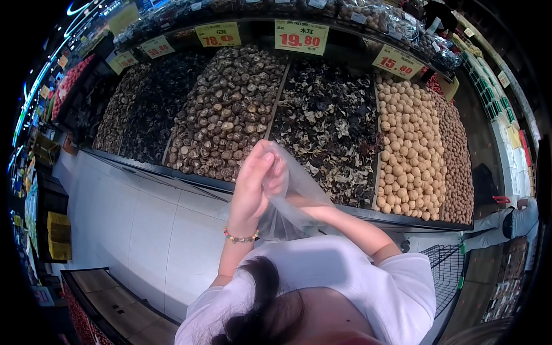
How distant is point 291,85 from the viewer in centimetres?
65.1

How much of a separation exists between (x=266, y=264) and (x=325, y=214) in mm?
186

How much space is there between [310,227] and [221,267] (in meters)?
0.222

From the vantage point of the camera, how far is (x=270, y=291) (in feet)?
0.604

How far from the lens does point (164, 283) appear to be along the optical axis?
1.165 metres

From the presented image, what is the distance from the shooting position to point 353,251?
0.254 meters

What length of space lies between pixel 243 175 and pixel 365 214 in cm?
48.7

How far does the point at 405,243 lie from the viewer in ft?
3.706

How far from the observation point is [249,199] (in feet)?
0.786

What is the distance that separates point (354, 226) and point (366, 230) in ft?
0.098

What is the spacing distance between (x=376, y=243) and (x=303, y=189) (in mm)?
217

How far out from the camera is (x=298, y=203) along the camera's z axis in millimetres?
392

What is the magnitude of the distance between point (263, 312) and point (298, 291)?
5.1 centimetres

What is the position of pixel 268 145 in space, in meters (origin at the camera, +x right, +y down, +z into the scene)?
(-0.014, -0.047, 0.246)

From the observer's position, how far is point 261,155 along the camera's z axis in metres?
0.248

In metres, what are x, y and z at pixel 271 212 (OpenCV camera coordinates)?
(-0.016, 0.069, 0.352)

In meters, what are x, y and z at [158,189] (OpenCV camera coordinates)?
(-1.132, 0.107, 1.389)

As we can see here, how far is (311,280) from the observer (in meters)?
0.203
